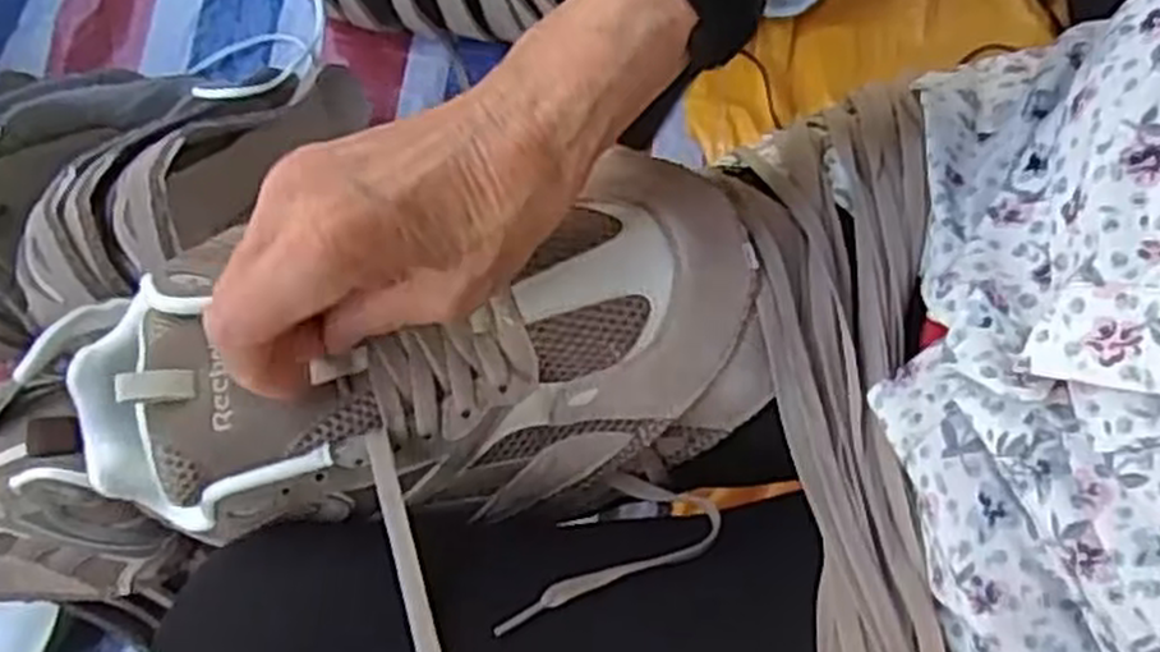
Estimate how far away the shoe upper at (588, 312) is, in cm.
37.7
